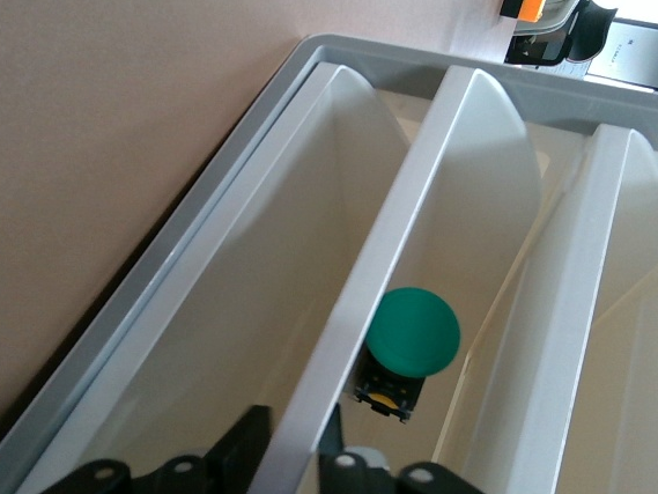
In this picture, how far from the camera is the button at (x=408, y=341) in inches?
Relative to the camera, the button at (x=408, y=341) sits at a depth of 6.8 inches.
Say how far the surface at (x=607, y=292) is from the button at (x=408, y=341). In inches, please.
A string stretched from the surface at (x=607, y=292) to the button at (x=408, y=341) would measure 6.9 inches.
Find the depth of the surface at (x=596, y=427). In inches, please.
The depth of the surface at (x=596, y=427) is 9.8 inches.
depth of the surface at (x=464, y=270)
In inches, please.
The distance from the camera to the surface at (x=464, y=270) comes out to 11.6 inches.
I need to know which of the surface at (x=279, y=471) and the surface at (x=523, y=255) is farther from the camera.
Between the surface at (x=279, y=471) and the surface at (x=523, y=255), the more distant from the lens is the surface at (x=523, y=255).
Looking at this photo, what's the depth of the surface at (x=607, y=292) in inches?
Relative to the camera, the surface at (x=607, y=292) sits at a depth of 10.9 inches.
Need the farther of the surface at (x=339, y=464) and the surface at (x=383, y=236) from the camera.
Out of the surface at (x=339, y=464) and the surface at (x=383, y=236), the one further from the camera is the surface at (x=383, y=236).
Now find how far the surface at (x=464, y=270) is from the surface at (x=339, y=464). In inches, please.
From the surface at (x=339, y=464) to the surface at (x=464, y=270) it is 8.1 inches.
